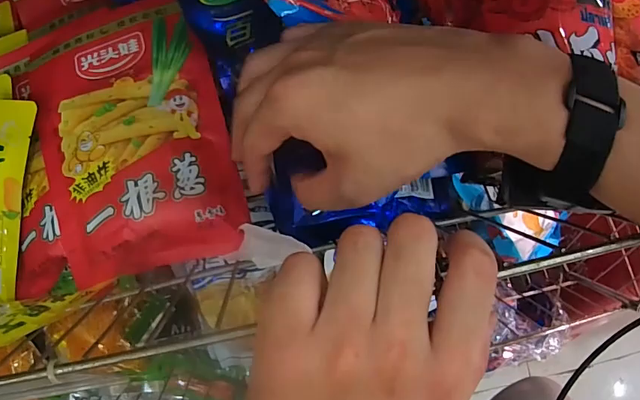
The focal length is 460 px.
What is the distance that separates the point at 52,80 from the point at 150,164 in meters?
0.12

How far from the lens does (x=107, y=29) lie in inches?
13.18

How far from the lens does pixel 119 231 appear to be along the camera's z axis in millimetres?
289

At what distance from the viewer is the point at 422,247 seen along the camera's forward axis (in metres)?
0.17

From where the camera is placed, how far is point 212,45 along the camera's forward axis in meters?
0.32

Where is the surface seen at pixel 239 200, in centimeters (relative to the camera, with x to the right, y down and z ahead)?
(-5.7, -0.1, 32.3)

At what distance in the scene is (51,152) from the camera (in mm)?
306

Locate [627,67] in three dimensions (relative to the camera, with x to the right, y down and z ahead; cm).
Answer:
(23.6, -11.6, 29.0)

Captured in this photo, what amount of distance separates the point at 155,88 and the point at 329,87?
0.566 feet

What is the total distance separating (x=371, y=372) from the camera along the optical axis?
0.495 feet

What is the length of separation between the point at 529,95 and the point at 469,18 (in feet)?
0.50

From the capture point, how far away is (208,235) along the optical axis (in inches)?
12.16

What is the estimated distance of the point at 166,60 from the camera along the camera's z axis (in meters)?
0.33

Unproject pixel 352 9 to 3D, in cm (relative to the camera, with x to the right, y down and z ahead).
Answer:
(2.6, -14.0, 31.5)

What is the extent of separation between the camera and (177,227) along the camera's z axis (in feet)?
0.98

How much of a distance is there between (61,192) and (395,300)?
26.0cm
